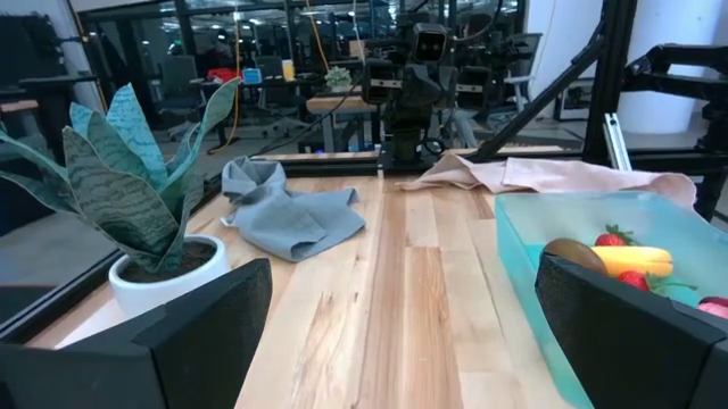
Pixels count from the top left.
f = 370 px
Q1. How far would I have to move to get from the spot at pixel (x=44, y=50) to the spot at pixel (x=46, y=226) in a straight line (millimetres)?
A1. 1789 millimetres

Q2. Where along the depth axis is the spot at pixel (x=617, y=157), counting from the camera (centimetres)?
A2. 62.9 centimetres

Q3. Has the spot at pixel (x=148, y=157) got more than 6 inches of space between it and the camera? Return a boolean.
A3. True

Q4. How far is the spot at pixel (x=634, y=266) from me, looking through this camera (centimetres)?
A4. 36.3 centimetres

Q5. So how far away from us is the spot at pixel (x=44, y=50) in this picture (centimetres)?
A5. 333.6 centimetres

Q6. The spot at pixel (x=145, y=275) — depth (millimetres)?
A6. 322 millimetres

